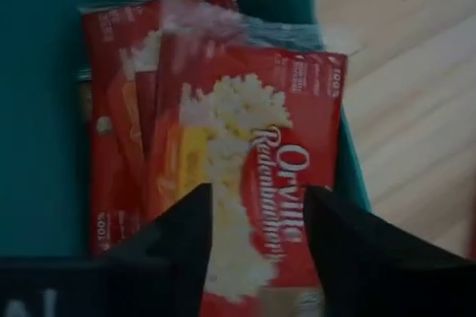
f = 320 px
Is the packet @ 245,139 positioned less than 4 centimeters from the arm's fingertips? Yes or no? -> no
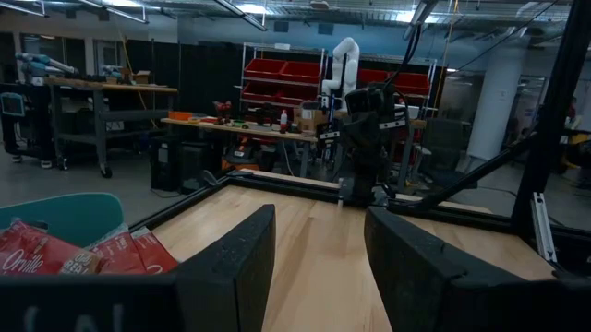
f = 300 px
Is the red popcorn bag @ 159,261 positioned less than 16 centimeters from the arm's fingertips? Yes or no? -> no
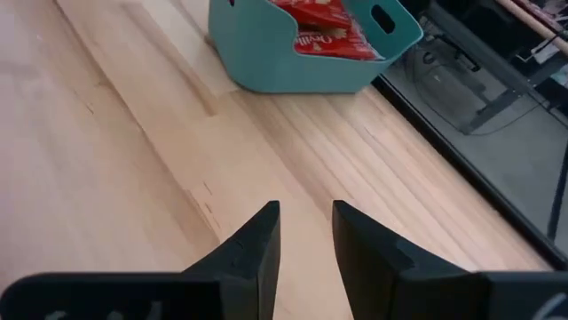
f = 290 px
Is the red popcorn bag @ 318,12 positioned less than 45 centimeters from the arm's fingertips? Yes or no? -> yes
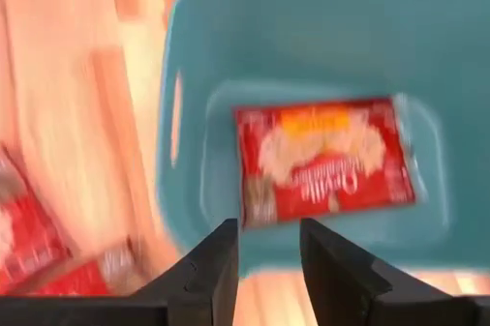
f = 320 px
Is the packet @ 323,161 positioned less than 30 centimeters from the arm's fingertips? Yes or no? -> yes
